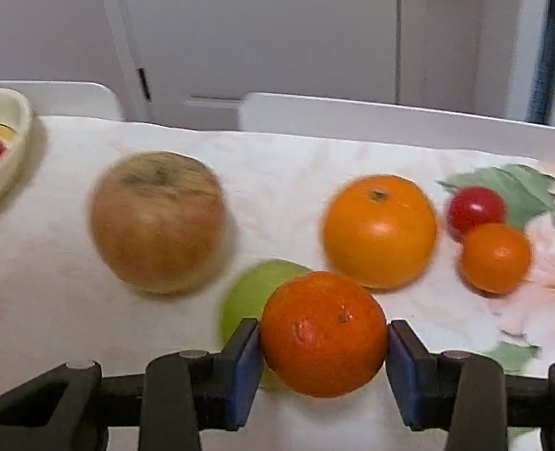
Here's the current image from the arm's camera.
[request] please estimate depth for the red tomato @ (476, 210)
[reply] Somewhere near 25.6cm.
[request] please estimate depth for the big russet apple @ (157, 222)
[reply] Somewhere near 22.8cm.
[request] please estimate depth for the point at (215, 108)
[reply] Somewhere near 150.8cm.
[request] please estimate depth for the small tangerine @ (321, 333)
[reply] Somewhere near 13.0cm.
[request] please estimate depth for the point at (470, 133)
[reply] Somewhere near 29.8cm.
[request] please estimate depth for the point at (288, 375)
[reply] Somewhere near 13.4cm.
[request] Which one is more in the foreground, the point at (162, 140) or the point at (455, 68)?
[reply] That's the point at (162, 140).
